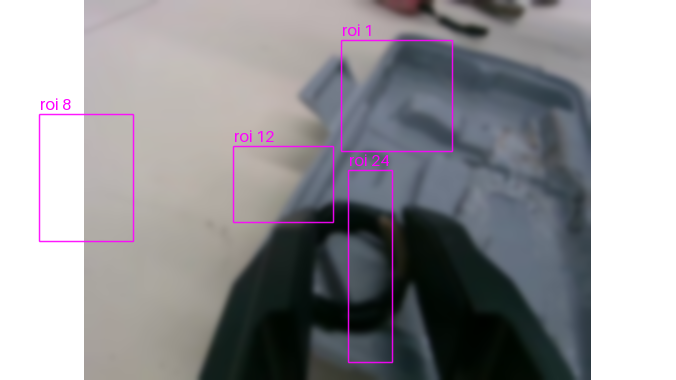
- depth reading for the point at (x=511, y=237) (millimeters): 124
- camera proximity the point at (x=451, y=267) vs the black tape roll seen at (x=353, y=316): point at (x=451, y=267)
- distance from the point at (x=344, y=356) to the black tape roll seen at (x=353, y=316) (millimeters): 11
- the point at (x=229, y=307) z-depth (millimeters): 61
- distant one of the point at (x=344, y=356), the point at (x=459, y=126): point at (x=459, y=126)
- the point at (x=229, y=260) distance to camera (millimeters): 119
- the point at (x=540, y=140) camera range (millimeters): 169
